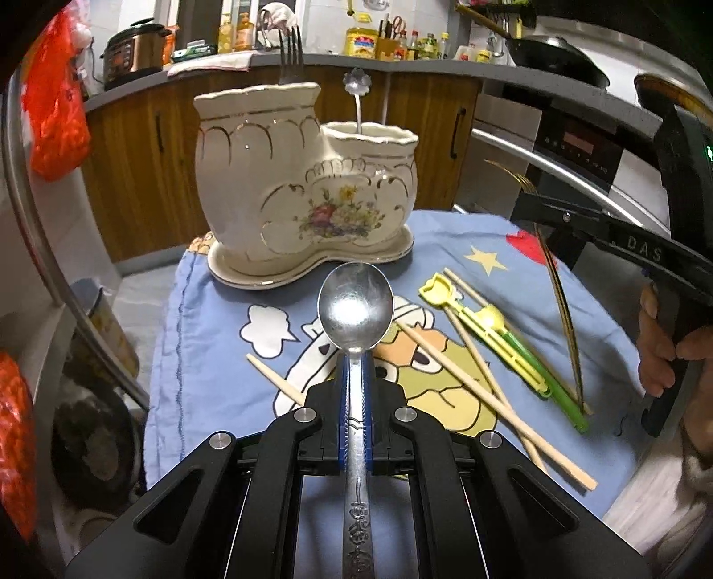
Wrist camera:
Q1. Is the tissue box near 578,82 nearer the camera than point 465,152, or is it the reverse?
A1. Not visible.

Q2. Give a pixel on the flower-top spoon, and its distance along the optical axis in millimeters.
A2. 356,84, 203 millimetres

